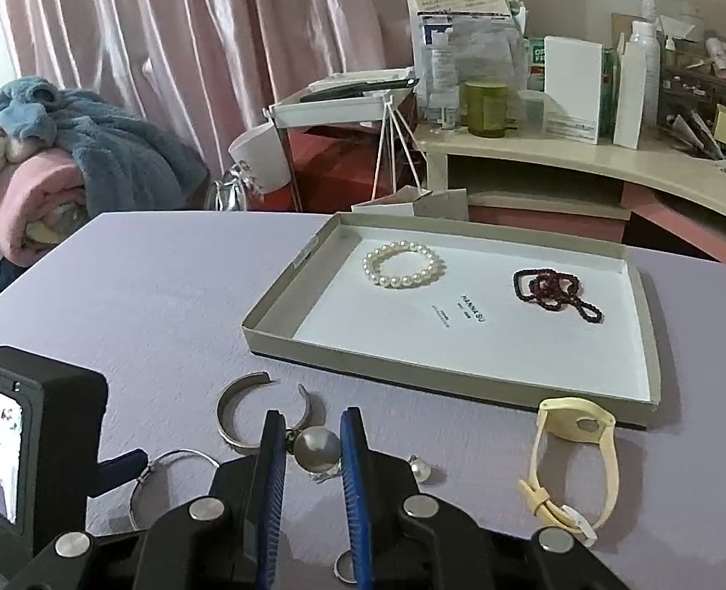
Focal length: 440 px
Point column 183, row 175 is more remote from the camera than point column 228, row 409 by 89.3 cm.
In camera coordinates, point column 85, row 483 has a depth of 11.4 cm.
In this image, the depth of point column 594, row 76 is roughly 62.9 cm.
